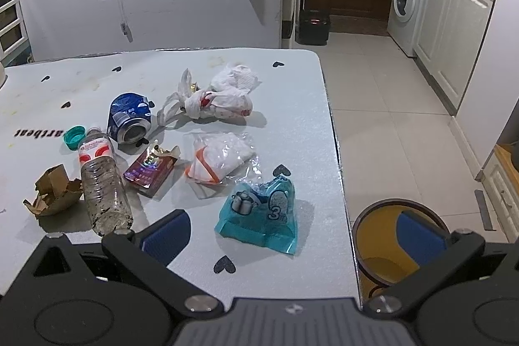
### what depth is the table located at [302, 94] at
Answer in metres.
The depth is 0.626 metres.

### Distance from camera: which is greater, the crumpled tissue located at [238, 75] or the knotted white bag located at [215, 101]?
The crumpled tissue is deeper.

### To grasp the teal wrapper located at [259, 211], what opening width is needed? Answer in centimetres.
That'd be about 8.8 centimetres.

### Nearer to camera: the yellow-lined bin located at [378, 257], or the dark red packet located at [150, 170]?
The dark red packet is the nearer one.

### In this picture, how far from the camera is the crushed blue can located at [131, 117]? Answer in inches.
Roughly 18.3 inches from the viewpoint.

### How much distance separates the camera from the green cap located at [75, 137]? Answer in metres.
It's 0.493 metres away.

